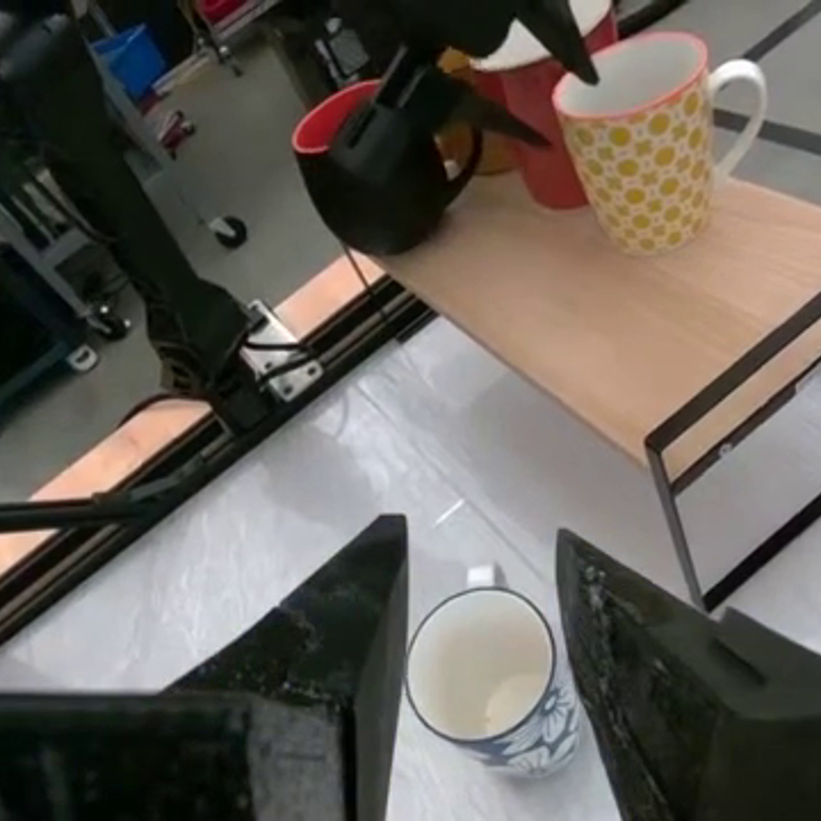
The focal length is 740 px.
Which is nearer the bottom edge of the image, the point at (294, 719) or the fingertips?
The point at (294, 719) is nearer the bottom of the image than the fingertips.
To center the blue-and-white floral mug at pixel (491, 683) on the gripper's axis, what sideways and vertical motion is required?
The gripper should go 3.6 cm right and 21.0 cm down.
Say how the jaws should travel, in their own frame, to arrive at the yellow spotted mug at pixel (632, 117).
The TCP reaches the yellow spotted mug at pixel (632, 117) after a tool-frame translation of 11.3 cm right, 6.7 cm up and 33.0 cm forward.
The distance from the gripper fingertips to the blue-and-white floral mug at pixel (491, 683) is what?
About 30.3 cm straight-line.
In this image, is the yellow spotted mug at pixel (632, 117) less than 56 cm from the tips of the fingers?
yes
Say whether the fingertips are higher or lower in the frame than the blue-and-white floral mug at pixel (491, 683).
The fingertips are higher in the frame.
